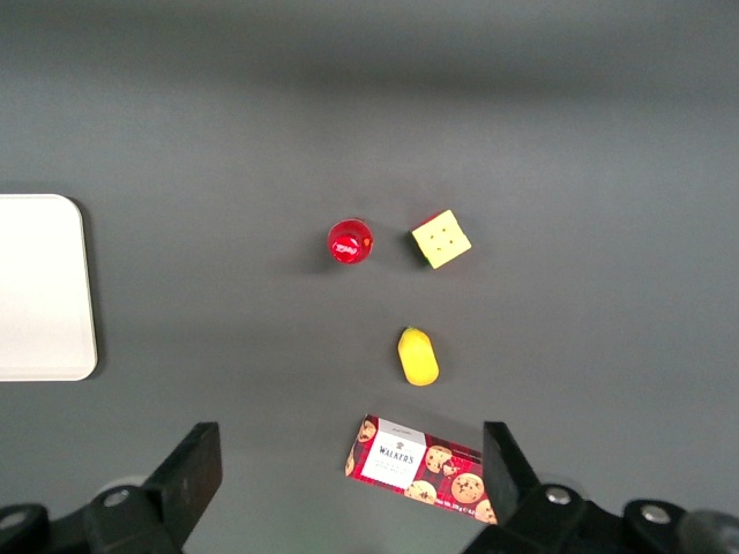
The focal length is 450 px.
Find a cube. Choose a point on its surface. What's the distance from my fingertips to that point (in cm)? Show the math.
Where the fingertips would meet: pixel (347, 430), depth: about 15.5 cm
Cube: pixel (440, 237), depth: about 56.6 cm
Ahead = object depth - fingertip depth = 56.6 - 15.5 = 41.1 cm
Right of the fingertips: about 9.3 cm
Down from the fingertips: about -10.5 cm
Distance = sqrt(ahead^2 + right^2 + down^2) = sqrt(41.1^2 + 9.3^2 + (-10.5)^2) = 43.4 cm
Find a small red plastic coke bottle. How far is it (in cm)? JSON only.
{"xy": [350, 237], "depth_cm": 45.1}
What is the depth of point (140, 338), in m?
0.64
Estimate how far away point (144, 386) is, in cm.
65.2
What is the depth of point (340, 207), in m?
0.61
